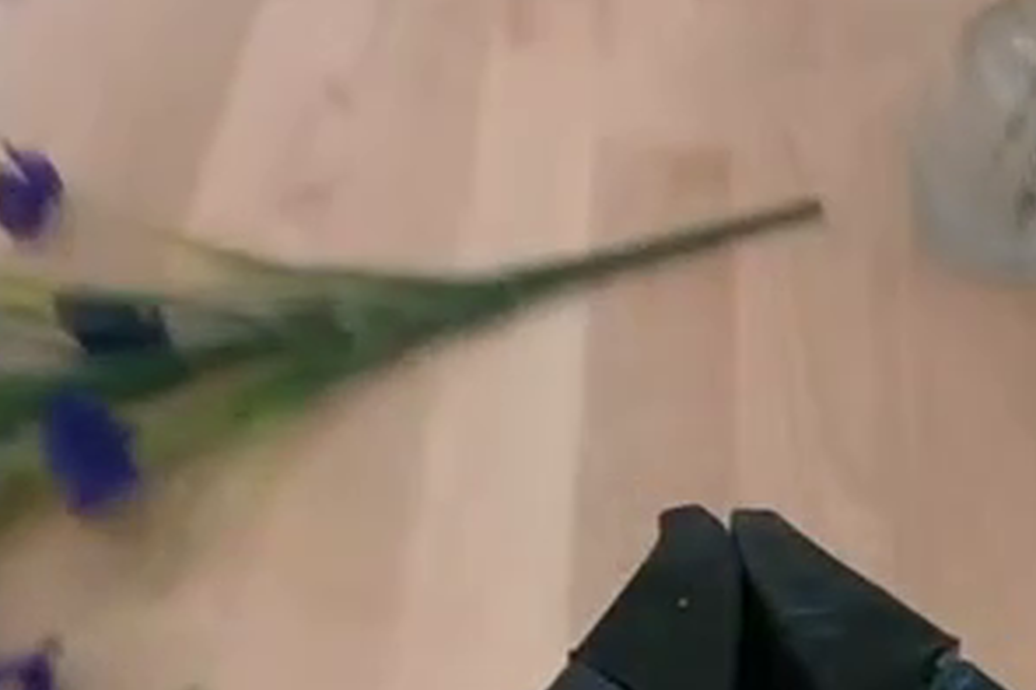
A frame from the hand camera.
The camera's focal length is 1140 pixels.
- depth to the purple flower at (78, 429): 30.6 centimetres
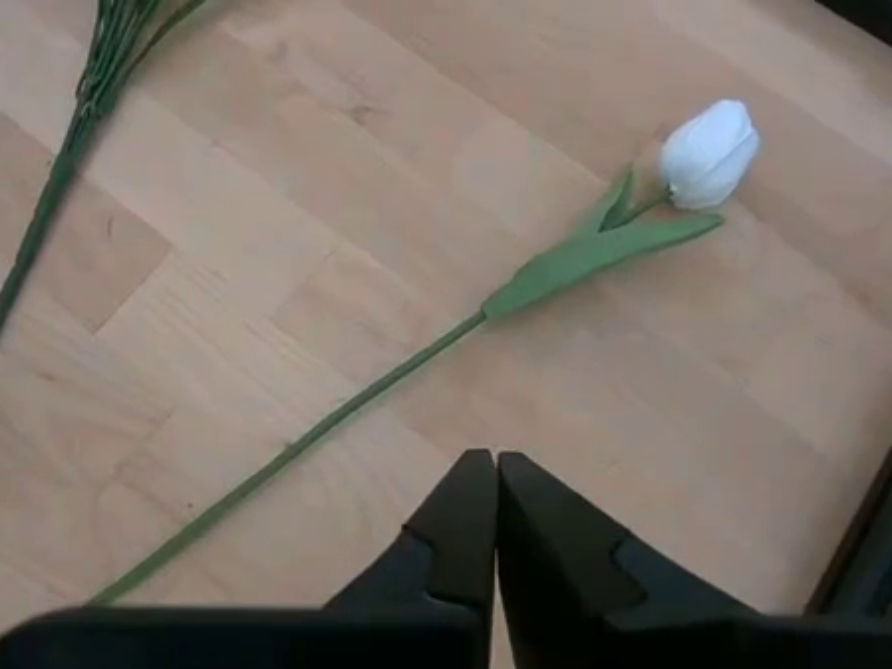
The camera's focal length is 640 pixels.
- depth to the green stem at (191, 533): 23.4 centimetres
